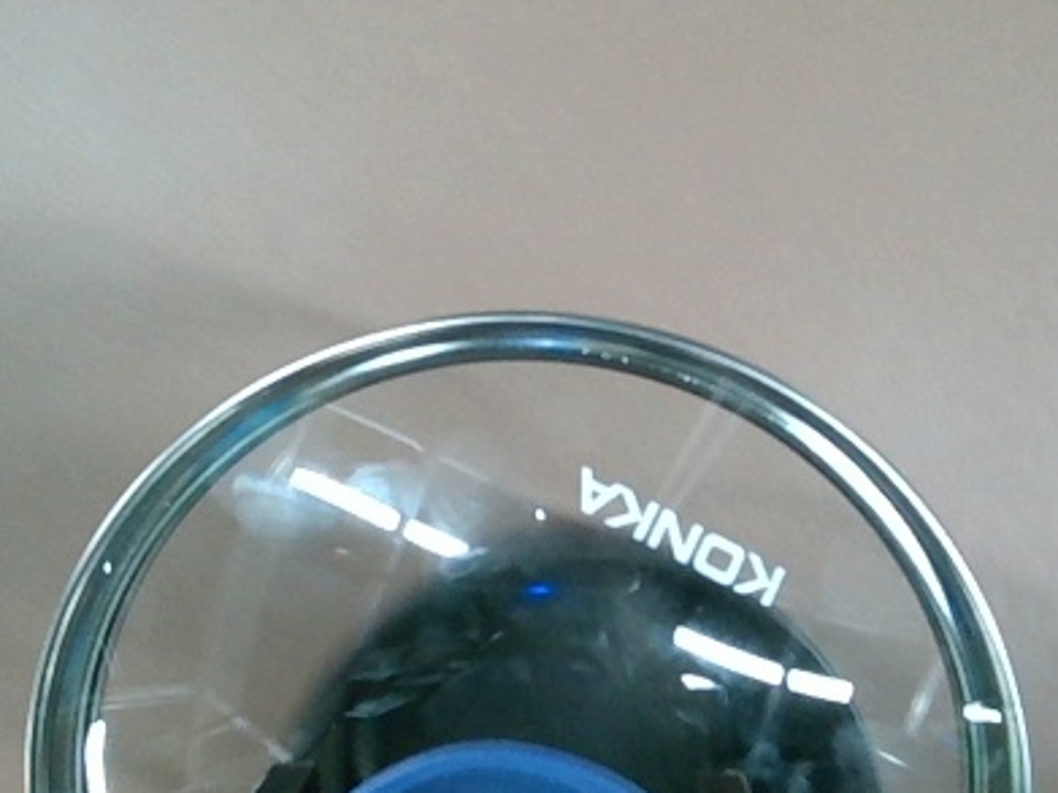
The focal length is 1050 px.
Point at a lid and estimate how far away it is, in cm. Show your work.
Pixel: (572, 534)
Endpoints: (60, 607), (1001, 648)
Apparent size = sqrt((1001 - 60)^2 + (648 - 607)^2) = 942 px
Actual size ≈ 15.9 cm
Distance = focal length * actual size / apparent size = 1050 * 15.9 / 942 = 17.7 cm
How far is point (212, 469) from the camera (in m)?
0.176
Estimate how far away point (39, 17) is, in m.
0.351
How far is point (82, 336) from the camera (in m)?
0.358
